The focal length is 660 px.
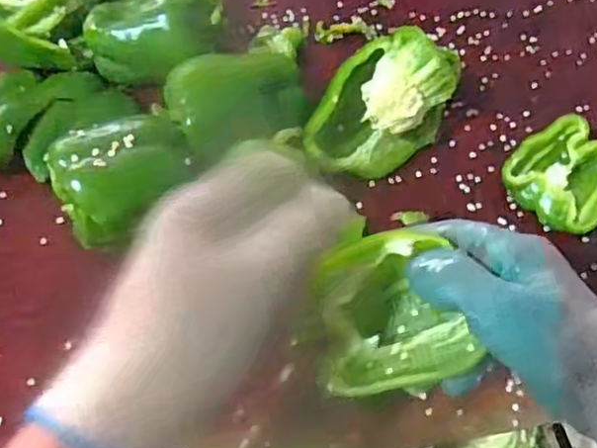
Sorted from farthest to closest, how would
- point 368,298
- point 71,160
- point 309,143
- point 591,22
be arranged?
point 591,22 → point 309,143 → point 71,160 → point 368,298

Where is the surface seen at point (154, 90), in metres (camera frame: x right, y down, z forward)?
(-0.104, -0.098, 0.498)

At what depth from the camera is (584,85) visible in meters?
0.517

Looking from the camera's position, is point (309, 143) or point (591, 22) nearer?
point (309, 143)

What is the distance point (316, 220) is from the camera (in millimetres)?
284

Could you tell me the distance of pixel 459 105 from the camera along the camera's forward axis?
0.517 meters

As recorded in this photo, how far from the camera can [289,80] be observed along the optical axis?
47.7cm

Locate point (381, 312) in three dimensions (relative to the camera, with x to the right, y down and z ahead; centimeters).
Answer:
(4.3, 4.6, 33.7)

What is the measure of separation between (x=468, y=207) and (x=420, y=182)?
4.0 centimetres

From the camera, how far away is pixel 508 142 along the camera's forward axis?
49.8cm

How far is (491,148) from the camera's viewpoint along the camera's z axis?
0.497m

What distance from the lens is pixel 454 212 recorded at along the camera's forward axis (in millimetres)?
476

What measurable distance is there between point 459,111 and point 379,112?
9.1cm

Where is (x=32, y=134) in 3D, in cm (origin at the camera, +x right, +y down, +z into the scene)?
(-18.8, -6.3, 48.9)

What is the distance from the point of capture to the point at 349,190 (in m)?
0.479

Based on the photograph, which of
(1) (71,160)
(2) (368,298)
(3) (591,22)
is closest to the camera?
(2) (368,298)

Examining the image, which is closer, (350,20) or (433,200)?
(433,200)

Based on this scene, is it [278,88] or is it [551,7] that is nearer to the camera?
[278,88]

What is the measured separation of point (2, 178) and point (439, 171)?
0.314 meters

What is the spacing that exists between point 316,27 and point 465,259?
12.01 inches

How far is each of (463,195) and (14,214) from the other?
1.047 ft

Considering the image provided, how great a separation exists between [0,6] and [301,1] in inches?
9.08

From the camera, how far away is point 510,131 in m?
0.505
